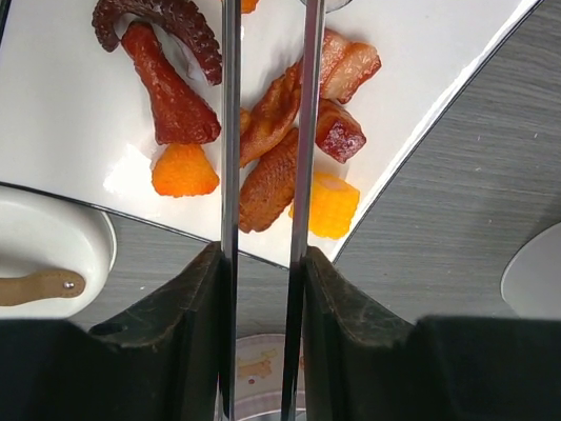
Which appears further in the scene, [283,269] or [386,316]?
[283,269]

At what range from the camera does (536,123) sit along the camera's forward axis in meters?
0.274

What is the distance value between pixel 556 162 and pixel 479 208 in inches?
2.37

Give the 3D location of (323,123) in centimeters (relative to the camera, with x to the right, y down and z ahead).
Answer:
(2.1, -4.3, 20.4)

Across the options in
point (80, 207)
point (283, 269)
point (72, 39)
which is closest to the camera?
point (72, 39)

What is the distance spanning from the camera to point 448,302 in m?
0.365

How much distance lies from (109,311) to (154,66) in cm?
18.6

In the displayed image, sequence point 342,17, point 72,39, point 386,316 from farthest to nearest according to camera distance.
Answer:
1. point 342,17
2. point 72,39
3. point 386,316

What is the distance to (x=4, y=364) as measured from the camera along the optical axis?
32 millimetres

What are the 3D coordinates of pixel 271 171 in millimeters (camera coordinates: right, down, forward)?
(-5, -21, 224)

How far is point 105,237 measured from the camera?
24.1 centimetres

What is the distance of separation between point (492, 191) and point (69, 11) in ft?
0.929

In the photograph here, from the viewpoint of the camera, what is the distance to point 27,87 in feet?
0.588

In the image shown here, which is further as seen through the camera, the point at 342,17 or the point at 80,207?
the point at 80,207

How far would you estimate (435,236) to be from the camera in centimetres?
31.4

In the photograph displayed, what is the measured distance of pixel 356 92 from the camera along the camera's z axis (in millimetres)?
220

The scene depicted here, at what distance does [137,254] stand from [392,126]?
0.177 meters

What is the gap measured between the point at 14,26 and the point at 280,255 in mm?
183

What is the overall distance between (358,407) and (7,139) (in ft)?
0.659

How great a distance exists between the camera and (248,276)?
0.298m

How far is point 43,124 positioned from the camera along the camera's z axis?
0.189m

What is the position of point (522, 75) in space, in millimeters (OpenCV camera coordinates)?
(146, -82, 251)

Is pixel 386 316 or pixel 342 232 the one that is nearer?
pixel 386 316
